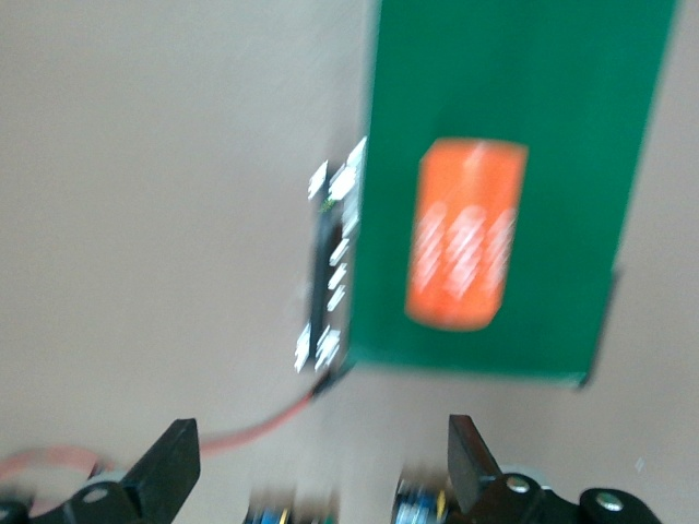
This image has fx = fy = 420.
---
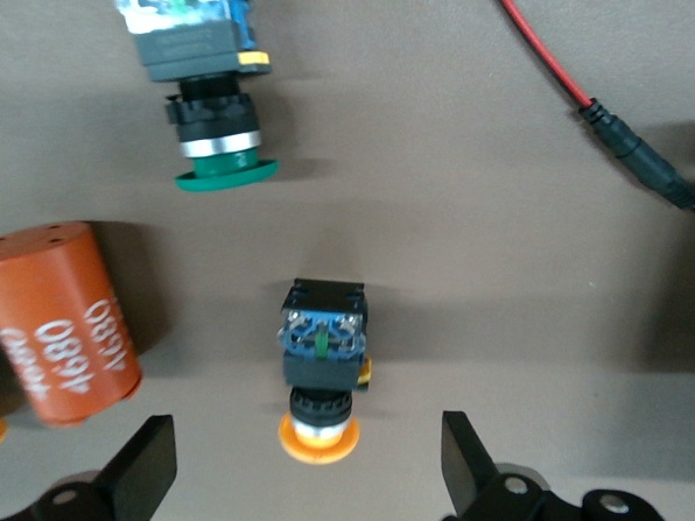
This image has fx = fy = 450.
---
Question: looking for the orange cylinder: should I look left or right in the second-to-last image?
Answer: Right

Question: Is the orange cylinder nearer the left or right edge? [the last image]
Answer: Left

